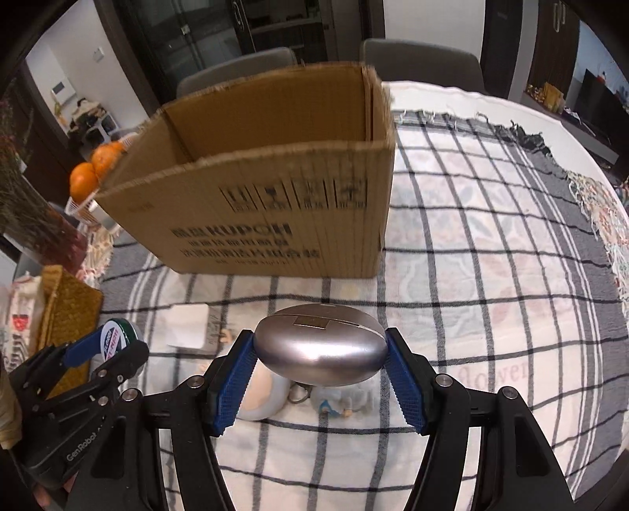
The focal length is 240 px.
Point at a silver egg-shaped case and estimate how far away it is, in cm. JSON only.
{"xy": [320, 350], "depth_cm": 9.1}
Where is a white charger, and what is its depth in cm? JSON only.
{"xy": [189, 324], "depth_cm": 20.4}
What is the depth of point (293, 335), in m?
0.094
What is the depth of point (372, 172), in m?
0.106
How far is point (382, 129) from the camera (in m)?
0.123
